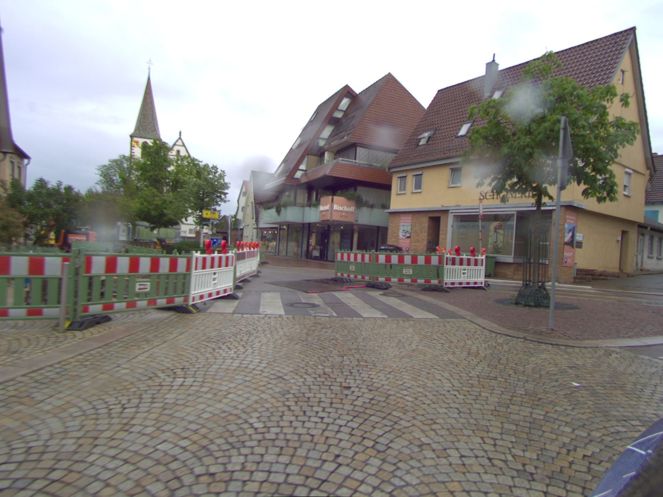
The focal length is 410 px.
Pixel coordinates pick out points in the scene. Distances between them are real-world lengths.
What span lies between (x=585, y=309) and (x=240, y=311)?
7336mm

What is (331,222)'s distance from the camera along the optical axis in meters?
32.4

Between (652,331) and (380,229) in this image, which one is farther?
(380,229)

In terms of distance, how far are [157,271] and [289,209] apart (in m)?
26.6

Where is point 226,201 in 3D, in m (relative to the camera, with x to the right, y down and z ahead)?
(-8.13, -3.55, 31.44)

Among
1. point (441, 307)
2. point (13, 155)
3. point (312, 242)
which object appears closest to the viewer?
point (441, 307)

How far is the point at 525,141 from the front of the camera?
28.7 feet

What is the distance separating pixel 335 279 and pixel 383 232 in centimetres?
1896

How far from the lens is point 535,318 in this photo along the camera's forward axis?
25.9ft

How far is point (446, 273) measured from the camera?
12.6 metres

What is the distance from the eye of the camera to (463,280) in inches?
515

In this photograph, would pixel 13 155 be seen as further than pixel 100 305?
Yes

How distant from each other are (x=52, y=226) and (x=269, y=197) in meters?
27.3

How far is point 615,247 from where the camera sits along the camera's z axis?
21.7 meters

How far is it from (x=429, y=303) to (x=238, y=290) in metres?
5.06

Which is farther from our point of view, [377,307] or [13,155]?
[13,155]

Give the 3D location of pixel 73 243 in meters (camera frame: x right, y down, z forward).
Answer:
(-10.91, -0.21, 16.83)

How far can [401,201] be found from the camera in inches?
1046

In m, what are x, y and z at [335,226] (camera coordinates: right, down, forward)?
(0.35, -1.76, 34.45)

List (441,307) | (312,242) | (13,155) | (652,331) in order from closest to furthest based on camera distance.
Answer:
(652,331)
(441,307)
(13,155)
(312,242)

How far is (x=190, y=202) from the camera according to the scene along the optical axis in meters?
29.6

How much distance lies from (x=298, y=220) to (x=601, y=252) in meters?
20.4

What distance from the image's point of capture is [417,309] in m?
8.79
